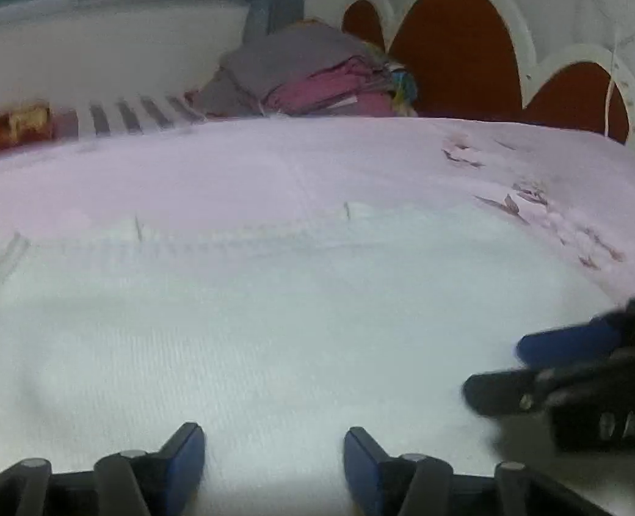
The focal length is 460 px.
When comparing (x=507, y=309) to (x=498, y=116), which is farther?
(x=498, y=116)

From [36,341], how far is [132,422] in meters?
0.072

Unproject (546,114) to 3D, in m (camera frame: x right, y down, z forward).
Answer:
(0.652, -0.429, 1.134)

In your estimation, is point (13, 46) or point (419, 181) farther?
point (13, 46)

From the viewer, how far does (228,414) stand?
168 millimetres

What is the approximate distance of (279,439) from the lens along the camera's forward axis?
161 millimetres

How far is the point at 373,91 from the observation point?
1390 mm

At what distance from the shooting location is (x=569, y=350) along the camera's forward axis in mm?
190

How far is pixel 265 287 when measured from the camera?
0.241m

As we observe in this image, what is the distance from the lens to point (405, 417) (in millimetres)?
179

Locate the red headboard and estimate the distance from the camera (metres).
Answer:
(458, 50), 1.365 metres

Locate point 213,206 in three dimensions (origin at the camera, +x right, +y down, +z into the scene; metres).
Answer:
(-0.072, -0.037, 0.312)

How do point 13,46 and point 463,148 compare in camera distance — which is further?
point 13,46

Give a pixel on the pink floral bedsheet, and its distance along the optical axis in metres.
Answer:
(224, 167), 0.375 metres

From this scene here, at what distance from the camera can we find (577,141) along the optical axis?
751 mm

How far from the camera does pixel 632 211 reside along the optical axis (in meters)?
0.494

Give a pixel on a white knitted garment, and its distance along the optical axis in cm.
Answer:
(238,332), 20.9 cm

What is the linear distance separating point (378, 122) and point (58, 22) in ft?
5.040

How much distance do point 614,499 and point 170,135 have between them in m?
0.462

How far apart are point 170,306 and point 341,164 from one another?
242 millimetres
